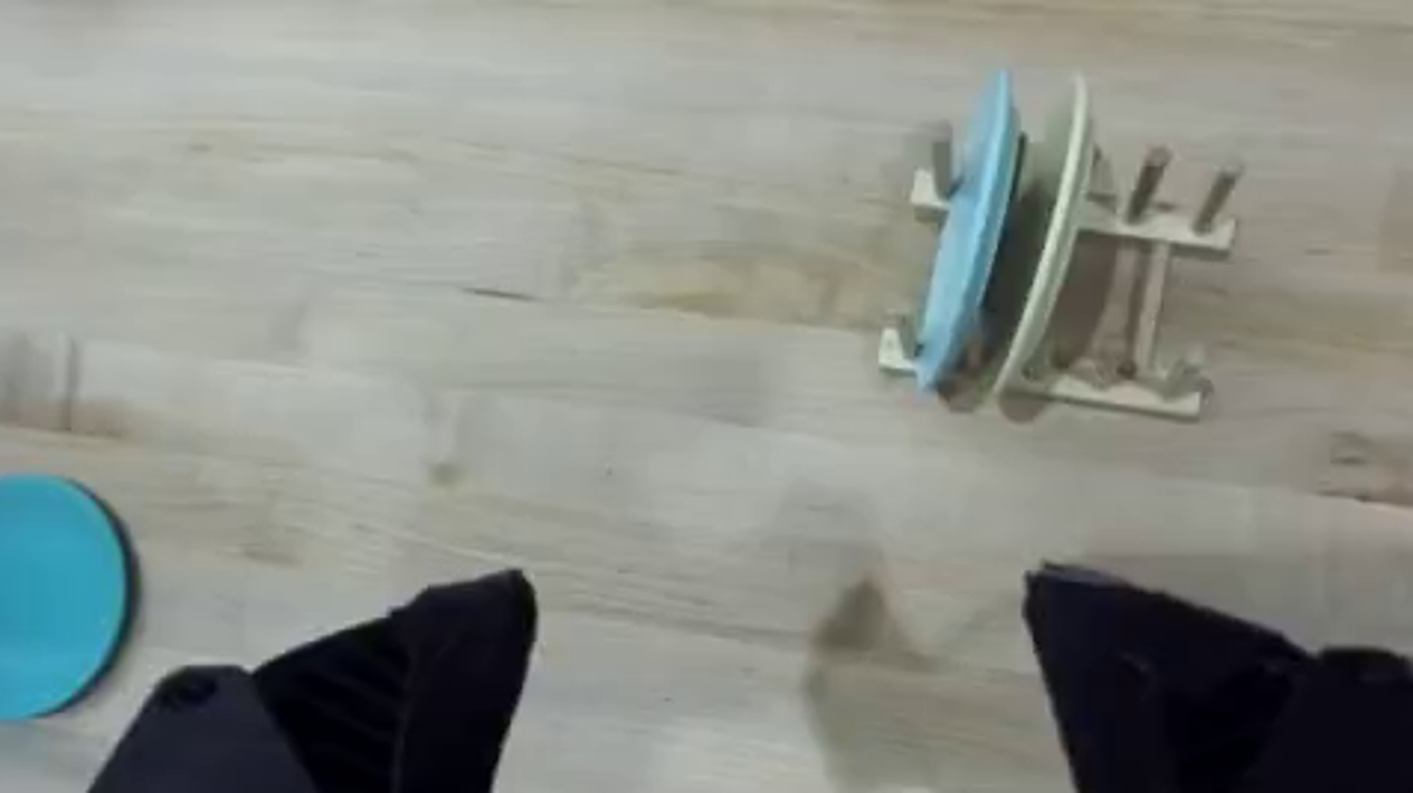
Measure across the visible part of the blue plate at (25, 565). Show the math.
Physical span ≈ 11.5 cm
Edge pixels: (22, 476), (22, 717)
Apparent span = 717 - 476 = 241 px
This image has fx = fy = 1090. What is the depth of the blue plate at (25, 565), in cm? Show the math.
Depth = focal length × physical span / apparent span = 1090 × 11.5 / 241 = 52.0 cm
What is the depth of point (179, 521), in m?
0.508
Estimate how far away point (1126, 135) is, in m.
0.450
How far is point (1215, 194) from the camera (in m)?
0.410
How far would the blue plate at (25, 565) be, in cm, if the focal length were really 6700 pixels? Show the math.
Depth = focal length × physical span / apparent span = 6700 × 11.5 / 241 = 319.7 cm
